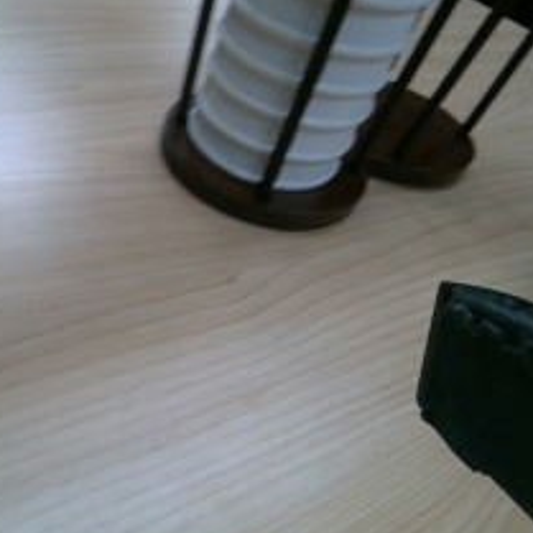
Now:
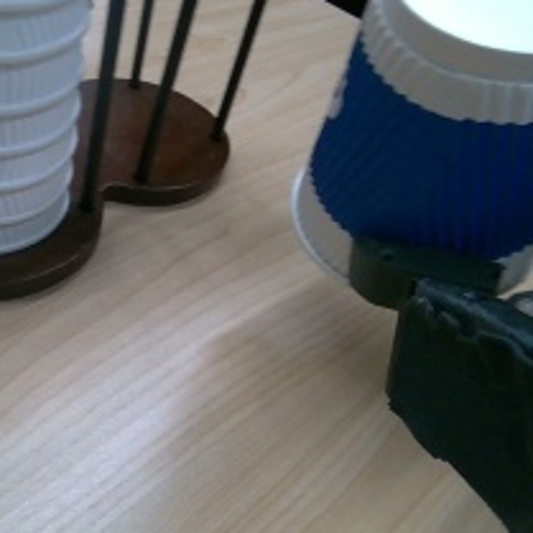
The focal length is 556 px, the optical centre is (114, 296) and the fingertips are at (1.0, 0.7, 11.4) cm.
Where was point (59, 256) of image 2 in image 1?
[335, 202]
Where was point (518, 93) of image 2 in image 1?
out of view
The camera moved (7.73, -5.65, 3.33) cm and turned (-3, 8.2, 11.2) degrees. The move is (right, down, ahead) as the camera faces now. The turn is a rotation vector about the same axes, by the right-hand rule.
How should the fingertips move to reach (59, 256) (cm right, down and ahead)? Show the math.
In image 1: (335, 202)
Lens distortion: small
Corrected for the turn = (335, 202) rotated by (3, -8.2, -11.2) degrees = (226, 144)
Shift in x = 226 - 59 = 167 px
Pixels from centre = 226 - 114 = 112 px
Depth = (focal length * move right - pixels from centre * move ahead) / shift = (556 * 7.73 - 112 * 3.33) / 167 = (4297.88 - 372.96) / 167 = 3924.92 / 167 = 23.5 cm
Right of the camera = (x - centre x) * depth / focal length = (59 - 114) * 23.5 / 556 = -2.3 cm
Down from the camera = (y - centre y) * depth / focal length = (256 - 296) * 23.5 / 556 = -1.7 cm
Offset = (right, down, depth) - fingertips = (-2.3, -1.7, 23.5) - (1.0, 0.7, 11.4) = (-3.3, -2.4, 12.1) cm
Would the fingertips close on that exact spot? no
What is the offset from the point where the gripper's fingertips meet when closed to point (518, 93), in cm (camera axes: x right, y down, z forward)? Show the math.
In image 1: out of view, so can't triangulate
Estimated depth: about 11.5 cm
Right of the camera: about 8.5 cm
Down from the camera: about -4.3 cm
Offset = (right, down, depth) - fingertips = (8.5, -4.3, 11.5) - (1.0, 0.7, 11.4) = (7.5, -5.0, 0.1) cm
Would the fingertips close on that exact spot? no
